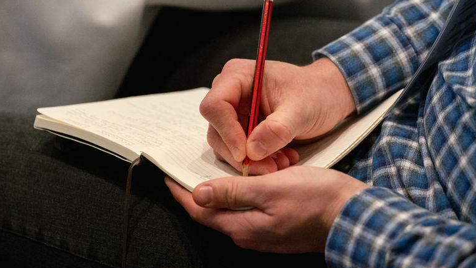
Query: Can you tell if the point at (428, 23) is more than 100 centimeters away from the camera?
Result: No.
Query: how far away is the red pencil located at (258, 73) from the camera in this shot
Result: Around 67.7 centimeters.
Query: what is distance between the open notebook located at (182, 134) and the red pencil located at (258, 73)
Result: Around 10.9 centimeters.
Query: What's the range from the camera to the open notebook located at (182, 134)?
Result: Around 74.4 centimeters.
